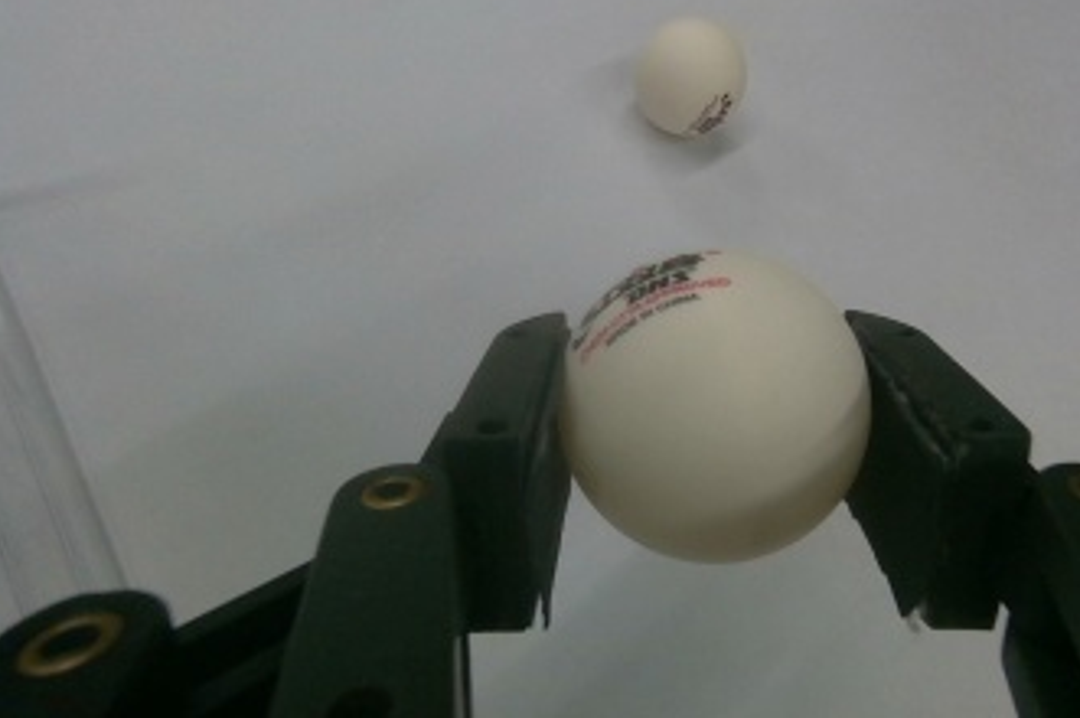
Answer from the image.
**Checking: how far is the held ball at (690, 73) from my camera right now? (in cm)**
23.5 cm

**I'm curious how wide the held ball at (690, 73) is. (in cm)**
3.6 cm

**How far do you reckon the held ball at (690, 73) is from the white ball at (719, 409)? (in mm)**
191 mm

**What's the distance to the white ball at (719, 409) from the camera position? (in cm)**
6.8 cm

